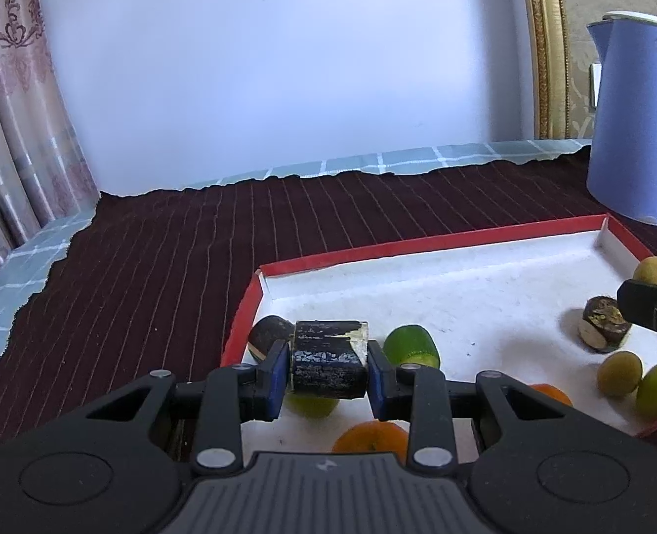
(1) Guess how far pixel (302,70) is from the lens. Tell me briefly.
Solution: Somewhere near 0.737 m.
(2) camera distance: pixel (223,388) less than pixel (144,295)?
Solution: yes
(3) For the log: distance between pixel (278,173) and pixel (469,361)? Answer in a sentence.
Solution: That's roughly 0.444 m.
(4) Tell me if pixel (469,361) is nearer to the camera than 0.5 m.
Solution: yes
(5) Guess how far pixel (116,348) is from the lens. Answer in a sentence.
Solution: It's about 0.288 m away.
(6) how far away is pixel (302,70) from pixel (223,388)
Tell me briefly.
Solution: Roughly 0.800 m.
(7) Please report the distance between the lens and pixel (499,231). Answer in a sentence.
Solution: I'd estimate 0.276 m.
